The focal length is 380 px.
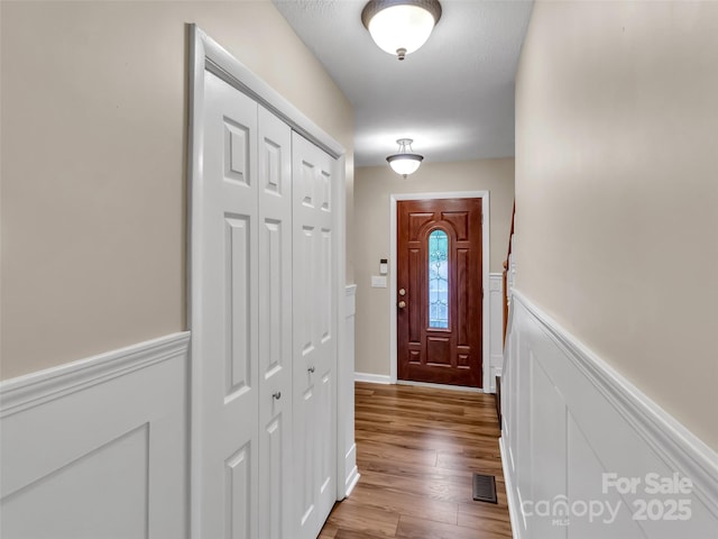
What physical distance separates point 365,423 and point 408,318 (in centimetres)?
139

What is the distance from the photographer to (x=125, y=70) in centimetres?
84

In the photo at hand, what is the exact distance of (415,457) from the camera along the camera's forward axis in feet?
8.75

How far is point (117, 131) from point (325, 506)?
1.99 metres

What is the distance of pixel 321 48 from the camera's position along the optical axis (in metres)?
1.85

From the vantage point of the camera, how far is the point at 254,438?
1360mm

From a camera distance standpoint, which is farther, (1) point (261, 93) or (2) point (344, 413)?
(2) point (344, 413)

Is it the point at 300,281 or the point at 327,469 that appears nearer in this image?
the point at 300,281

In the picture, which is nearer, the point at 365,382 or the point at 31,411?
the point at 31,411

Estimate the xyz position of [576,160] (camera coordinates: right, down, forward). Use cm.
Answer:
(55, -28, 97)

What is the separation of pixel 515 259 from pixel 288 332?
1463mm

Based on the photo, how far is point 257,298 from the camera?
1.38 m

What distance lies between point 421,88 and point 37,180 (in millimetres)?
2077

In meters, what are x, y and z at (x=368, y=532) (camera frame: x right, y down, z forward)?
(0.05, 1.33, 1.92)

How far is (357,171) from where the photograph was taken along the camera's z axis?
14.4 ft

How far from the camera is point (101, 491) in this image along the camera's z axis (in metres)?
0.80

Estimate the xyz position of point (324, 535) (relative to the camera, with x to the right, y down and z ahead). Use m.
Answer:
(-0.17, 1.33, 1.92)

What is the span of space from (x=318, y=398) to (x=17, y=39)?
171 centimetres

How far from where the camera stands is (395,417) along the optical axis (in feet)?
11.1

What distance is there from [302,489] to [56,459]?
49.7 inches

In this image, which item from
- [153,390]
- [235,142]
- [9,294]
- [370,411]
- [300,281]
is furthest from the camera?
[370,411]

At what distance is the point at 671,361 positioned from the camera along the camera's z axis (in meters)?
0.51

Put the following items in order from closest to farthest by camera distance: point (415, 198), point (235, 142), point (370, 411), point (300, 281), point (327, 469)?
point (235, 142)
point (300, 281)
point (327, 469)
point (370, 411)
point (415, 198)
